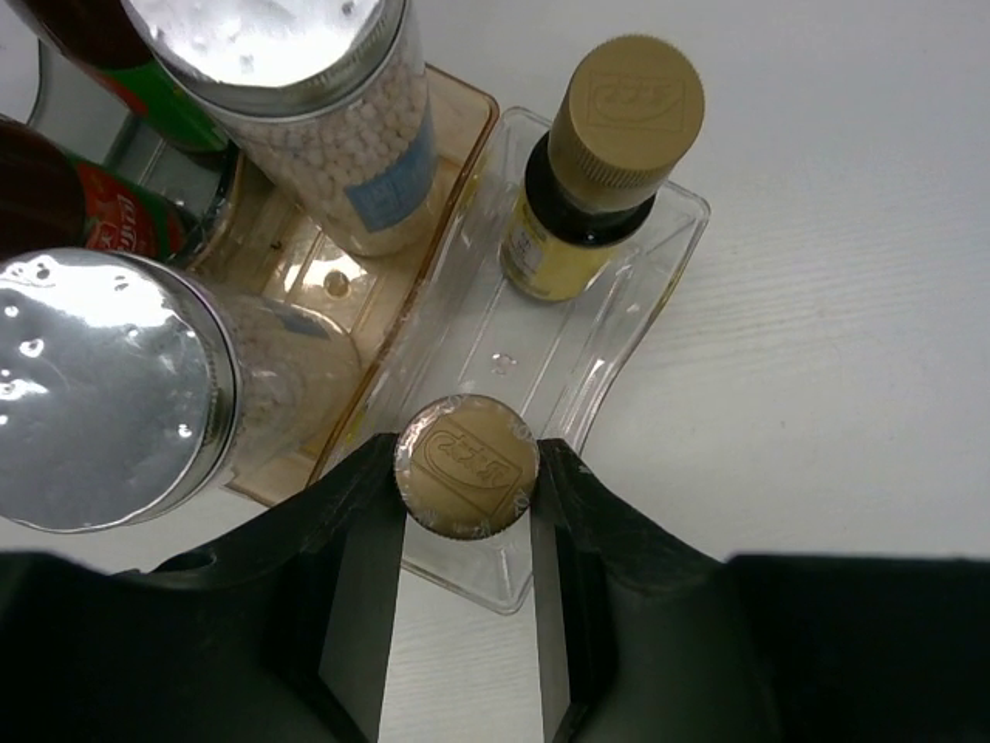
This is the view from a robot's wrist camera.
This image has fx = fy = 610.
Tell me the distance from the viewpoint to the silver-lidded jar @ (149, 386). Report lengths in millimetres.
Roughly 115 millimetres.
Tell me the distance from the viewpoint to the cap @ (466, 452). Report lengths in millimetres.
Roughly 118 millimetres.
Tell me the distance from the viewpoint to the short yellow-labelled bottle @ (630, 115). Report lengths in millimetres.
Roughly 119 millimetres.
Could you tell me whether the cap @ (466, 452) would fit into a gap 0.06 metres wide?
Yep
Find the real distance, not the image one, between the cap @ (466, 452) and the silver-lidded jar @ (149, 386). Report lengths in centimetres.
The distance is about 6.2 centimetres.
